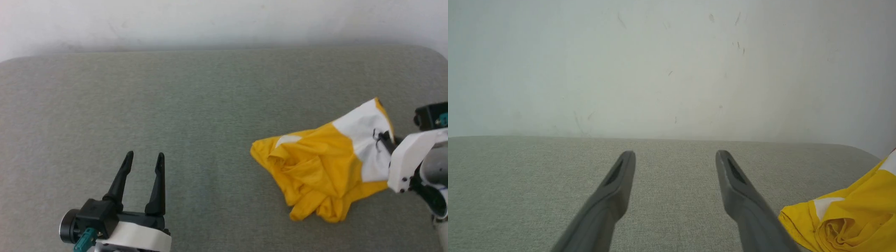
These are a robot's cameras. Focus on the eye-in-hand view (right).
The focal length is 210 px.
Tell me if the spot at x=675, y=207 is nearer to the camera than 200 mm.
no
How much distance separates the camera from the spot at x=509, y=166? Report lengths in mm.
334 mm
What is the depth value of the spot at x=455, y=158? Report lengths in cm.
35.2 cm
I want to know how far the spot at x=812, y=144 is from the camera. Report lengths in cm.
51.2 cm
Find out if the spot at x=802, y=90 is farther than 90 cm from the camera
no
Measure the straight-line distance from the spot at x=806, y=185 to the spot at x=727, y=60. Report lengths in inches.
13.3 in
